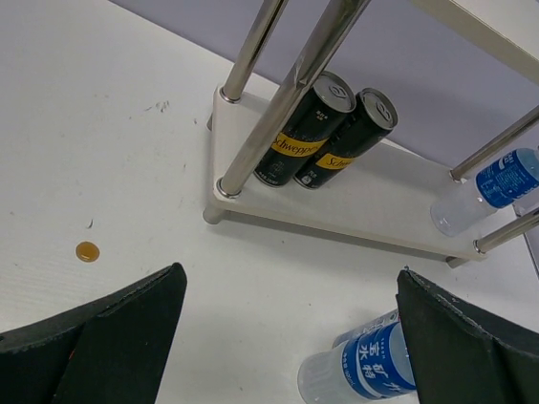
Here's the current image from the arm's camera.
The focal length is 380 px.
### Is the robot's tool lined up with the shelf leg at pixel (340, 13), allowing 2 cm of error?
No.

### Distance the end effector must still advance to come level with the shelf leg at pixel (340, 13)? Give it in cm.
22.0

